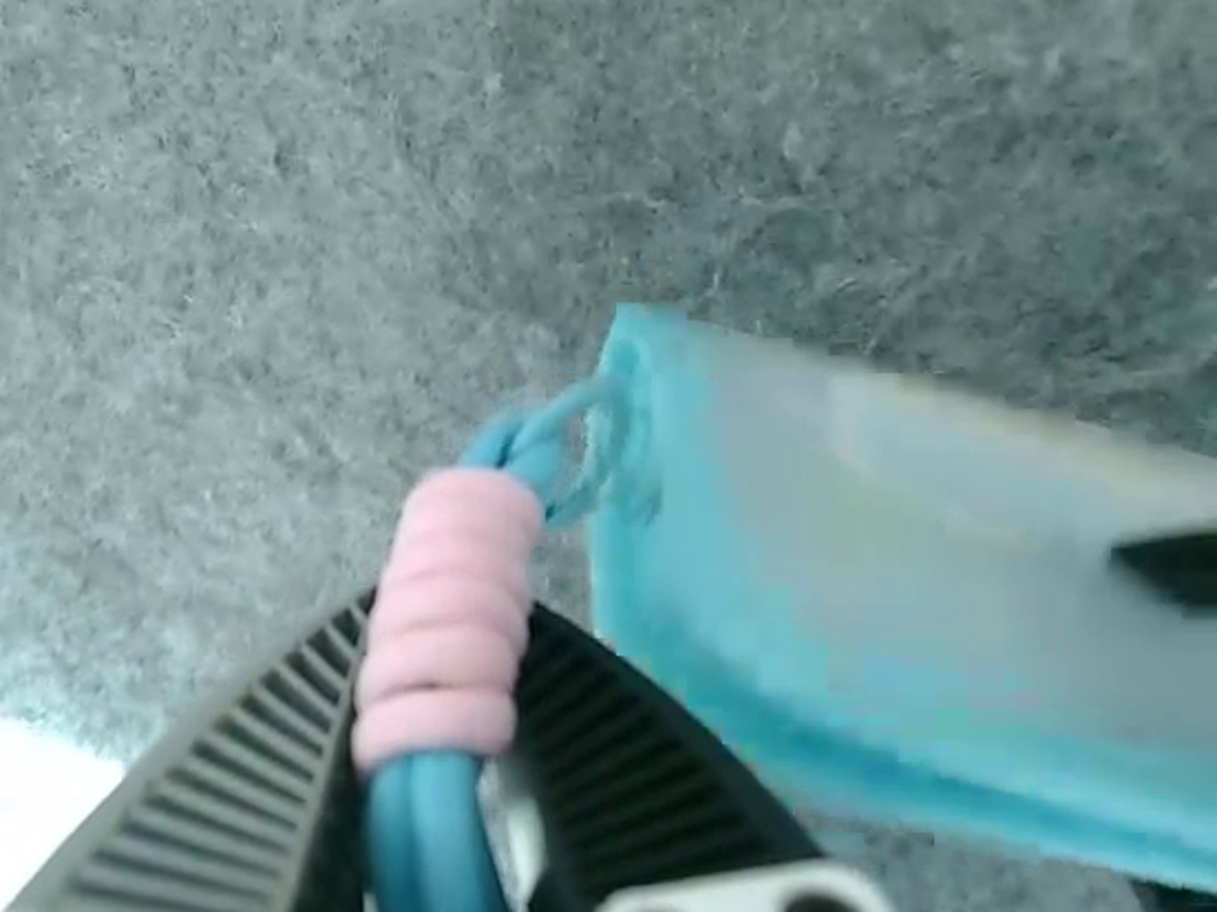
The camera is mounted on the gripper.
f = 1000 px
Prompt: The gripper is over the pink coil at (449, 628) and must go to the light blue pouch at (871, 524). Which way across the image should it move, left or right?
[A] right
[B] left
Response: [A] right

Prompt: Which is nearer the right edge of the frame, the light blue pouch at (871, 524) or the pink coil at (449, 628)?
[A] the pink coil
[B] the light blue pouch
Response: [B] the light blue pouch

Prompt: If the light blue pouch at (871, 524) were perfectly sharp in this shot, would any blur on the pink coil at (449, 628) come from it being behind the focus or in front of the focus?
[A] in front of the focus
[B] behind the focus
Response: [A] in front of the focus

Prompt: Which direction should the pink coil at (449, 628) be pushed, toward the camera or away from the camera, so it ends up the same distance from the lens as the light blue pouch at (871, 524)?
[A] toward the camera
[B] away from the camera
Response: [B] away from the camera

